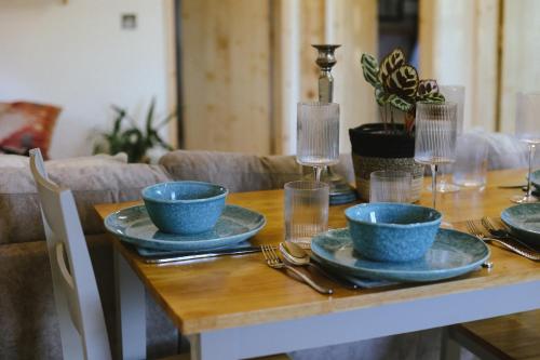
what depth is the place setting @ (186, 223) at 1.84 meters
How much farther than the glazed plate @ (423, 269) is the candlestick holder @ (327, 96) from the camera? 0.59 meters
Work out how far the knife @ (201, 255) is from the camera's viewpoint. 1.80 meters
